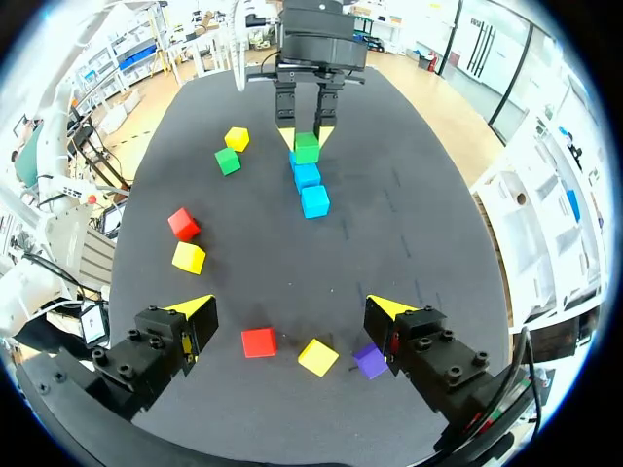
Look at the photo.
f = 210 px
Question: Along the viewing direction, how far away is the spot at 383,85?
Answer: ~47.6 cm

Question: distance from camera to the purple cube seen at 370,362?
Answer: ~17.0 cm

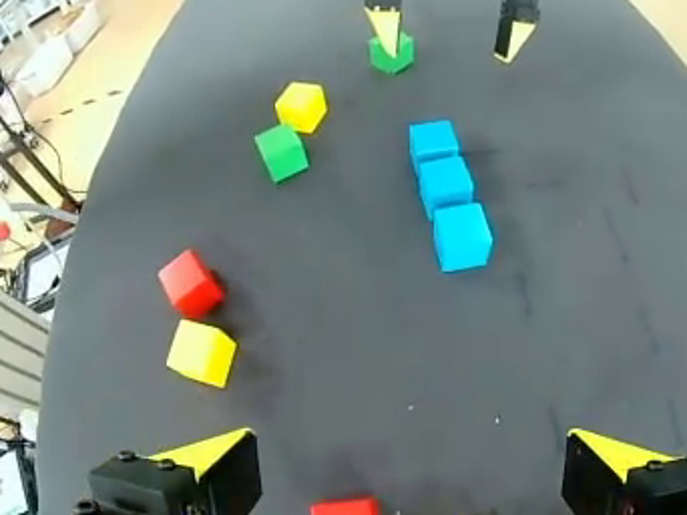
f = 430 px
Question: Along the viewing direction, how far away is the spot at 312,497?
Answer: ~21.4 cm

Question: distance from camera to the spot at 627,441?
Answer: ~19.1 cm

